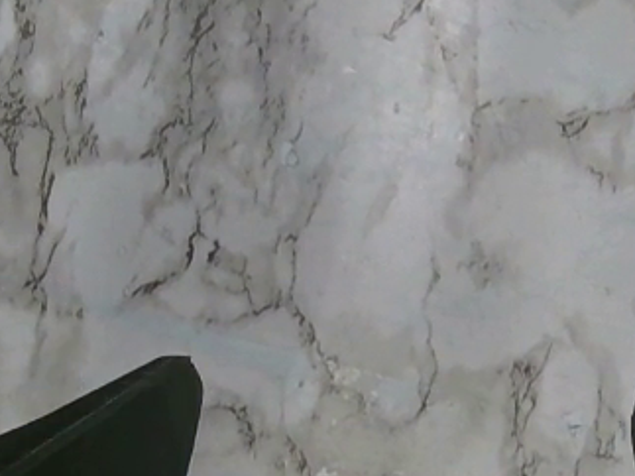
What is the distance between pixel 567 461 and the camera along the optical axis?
0.269 meters

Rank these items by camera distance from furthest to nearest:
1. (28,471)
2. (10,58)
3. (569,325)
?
(569,325)
(10,58)
(28,471)

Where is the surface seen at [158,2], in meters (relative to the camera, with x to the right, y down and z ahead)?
(-0.044, -0.066, 0.235)

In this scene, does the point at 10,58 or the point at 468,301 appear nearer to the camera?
the point at 10,58

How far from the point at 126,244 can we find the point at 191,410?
0.092 meters

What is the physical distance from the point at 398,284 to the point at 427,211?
0.026 metres

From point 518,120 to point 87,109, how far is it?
0.446 ft

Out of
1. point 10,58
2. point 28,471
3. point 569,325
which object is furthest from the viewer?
point 569,325

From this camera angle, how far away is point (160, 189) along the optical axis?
23.5 centimetres

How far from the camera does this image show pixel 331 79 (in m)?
0.247

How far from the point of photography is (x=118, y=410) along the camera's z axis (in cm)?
11.9

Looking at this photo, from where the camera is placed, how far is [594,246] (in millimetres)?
270

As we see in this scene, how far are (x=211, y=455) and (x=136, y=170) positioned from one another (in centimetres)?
8.8

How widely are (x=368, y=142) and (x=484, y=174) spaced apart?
0.042 metres

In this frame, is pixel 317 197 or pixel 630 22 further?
pixel 630 22

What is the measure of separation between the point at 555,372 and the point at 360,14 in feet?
0.457

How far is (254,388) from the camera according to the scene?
241mm

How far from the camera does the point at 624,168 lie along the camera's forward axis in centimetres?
27.3

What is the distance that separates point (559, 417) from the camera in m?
0.268

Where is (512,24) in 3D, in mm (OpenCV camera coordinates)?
(66, -72, 261)

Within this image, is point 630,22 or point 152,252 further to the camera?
point 630,22

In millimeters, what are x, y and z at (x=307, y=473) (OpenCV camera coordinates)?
(-3, 76, 245)

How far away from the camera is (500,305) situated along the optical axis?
0.858 ft
